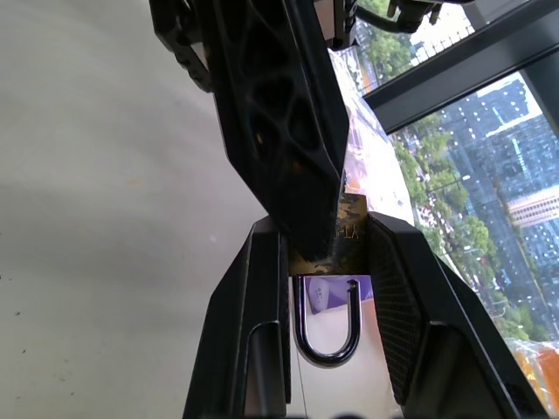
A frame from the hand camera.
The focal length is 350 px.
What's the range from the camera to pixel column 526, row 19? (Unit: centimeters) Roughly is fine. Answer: Relative to the camera, pixel column 526, row 19 sits at a depth of 86 centimeters.
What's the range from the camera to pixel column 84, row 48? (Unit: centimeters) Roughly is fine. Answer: Relative to the camera, pixel column 84, row 48 sits at a depth of 27 centimeters.
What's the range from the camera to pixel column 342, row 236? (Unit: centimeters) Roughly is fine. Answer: Relative to the camera, pixel column 342, row 236 sits at a depth of 9 centimeters.
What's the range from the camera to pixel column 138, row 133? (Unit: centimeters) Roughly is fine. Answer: Relative to the camera, pixel column 138, row 133 sits at a depth of 27 centimeters.
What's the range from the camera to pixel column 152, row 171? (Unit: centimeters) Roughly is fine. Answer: Relative to the camera, pixel column 152, row 171 sits at a depth of 27 centimeters.
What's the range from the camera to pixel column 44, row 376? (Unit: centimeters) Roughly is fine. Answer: Relative to the camera, pixel column 44, row 376 sits at a depth of 16 centimeters.
